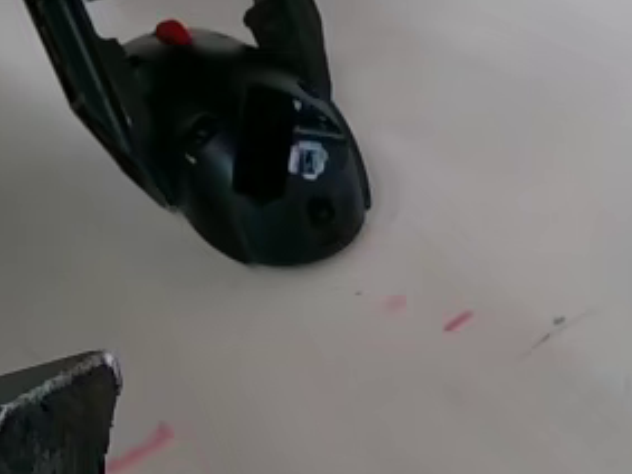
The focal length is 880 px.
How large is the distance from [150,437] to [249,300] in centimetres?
5.2

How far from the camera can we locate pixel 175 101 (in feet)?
0.894

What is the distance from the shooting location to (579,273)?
0.883 ft

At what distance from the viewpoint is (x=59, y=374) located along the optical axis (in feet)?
0.287

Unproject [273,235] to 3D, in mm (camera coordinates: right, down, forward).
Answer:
(-12, 0, 258)

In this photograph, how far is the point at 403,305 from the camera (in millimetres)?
257

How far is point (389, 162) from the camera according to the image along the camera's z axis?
0.302 metres

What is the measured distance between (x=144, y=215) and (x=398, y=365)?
95 mm

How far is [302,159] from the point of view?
25.8cm

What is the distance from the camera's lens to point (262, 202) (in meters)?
0.255

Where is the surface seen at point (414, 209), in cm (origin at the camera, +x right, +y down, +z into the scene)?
(3.2, -0.9, 28.6)

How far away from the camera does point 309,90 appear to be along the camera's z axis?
0.930 ft

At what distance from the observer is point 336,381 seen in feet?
0.776

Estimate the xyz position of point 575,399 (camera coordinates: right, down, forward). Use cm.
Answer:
(7.1, 4.4, 23.5)

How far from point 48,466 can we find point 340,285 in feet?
0.611
